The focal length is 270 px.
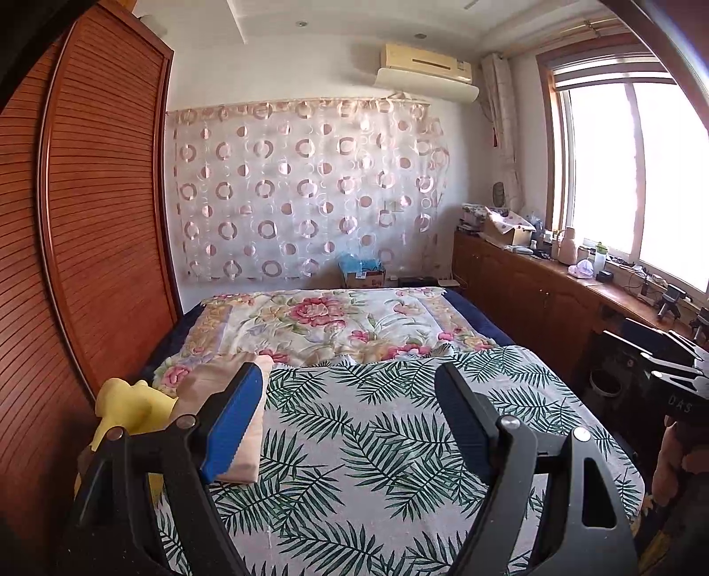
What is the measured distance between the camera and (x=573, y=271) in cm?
110.0

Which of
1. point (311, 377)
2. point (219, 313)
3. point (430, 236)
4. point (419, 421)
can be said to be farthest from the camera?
point (430, 236)

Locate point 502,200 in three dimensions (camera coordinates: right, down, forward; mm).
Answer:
(1315, -823, 1953)

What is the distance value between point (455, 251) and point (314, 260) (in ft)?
3.944

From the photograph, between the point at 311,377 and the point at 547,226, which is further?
the point at 547,226

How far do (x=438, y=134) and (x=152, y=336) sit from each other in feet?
7.656

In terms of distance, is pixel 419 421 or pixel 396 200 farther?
pixel 396 200

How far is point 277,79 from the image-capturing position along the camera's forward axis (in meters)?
1.533

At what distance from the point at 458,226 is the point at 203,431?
240.2cm

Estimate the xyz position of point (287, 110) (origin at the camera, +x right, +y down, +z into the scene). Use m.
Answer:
(-0.446, -1.381, 1.639)

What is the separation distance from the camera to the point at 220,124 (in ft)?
5.184

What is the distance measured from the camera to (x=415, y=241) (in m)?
2.142

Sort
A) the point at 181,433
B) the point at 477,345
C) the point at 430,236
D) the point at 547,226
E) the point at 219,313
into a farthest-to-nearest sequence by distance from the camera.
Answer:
the point at 430,236 → the point at 547,226 → the point at 219,313 → the point at 477,345 → the point at 181,433

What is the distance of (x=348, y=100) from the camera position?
1674mm

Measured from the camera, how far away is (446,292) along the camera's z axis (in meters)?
1.553

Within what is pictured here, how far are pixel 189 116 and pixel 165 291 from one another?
1.477 meters

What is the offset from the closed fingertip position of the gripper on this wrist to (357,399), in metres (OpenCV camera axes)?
(0.016, 0.125, 0.281)

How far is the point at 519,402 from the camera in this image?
14.49 inches

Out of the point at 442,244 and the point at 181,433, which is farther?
the point at 442,244

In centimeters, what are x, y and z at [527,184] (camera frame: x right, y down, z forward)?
(139.7, -87.5, 165.3)

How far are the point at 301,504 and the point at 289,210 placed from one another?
6.379 feet

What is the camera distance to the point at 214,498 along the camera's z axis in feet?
0.752

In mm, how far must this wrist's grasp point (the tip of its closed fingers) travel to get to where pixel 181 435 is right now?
84

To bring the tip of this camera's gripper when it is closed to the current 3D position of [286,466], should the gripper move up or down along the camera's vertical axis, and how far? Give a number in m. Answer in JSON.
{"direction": "down", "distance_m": 0.179}

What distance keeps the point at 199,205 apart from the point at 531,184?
254.6 centimetres

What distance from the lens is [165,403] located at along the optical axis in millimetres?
483

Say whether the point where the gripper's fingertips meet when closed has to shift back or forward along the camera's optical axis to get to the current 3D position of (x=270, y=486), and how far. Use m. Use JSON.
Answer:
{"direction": "forward", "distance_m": 0.131}
